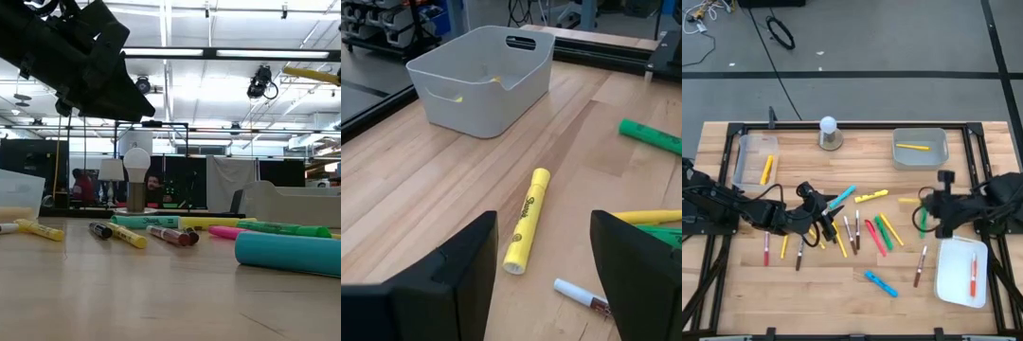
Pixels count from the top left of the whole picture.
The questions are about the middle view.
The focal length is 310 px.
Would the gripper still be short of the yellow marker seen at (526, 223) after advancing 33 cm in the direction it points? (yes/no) No
